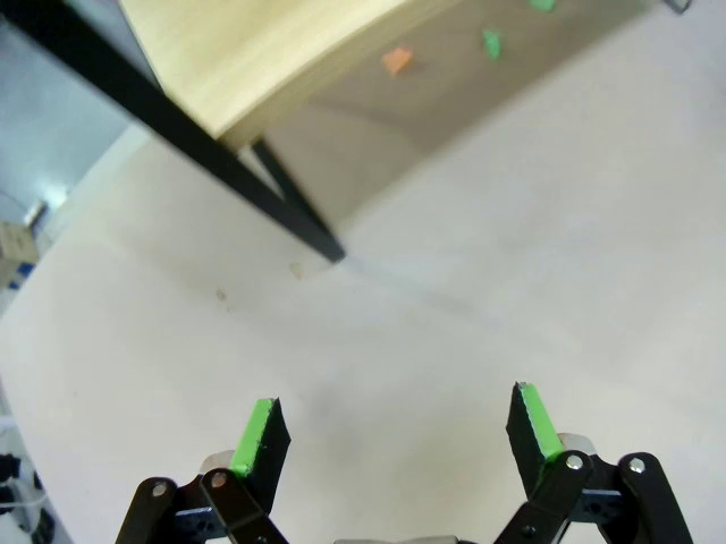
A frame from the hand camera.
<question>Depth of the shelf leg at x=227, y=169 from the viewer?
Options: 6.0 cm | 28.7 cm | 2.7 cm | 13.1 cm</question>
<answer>13.1 cm</answer>
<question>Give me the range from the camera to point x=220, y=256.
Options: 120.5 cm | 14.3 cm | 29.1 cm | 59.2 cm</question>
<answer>29.1 cm</answer>
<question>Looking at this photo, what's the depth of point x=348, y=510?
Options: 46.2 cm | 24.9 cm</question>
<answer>24.9 cm</answer>
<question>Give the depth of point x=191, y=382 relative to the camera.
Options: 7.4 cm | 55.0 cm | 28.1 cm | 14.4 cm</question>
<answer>28.1 cm</answer>
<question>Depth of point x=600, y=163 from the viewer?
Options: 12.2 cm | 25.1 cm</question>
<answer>25.1 cm</answer>
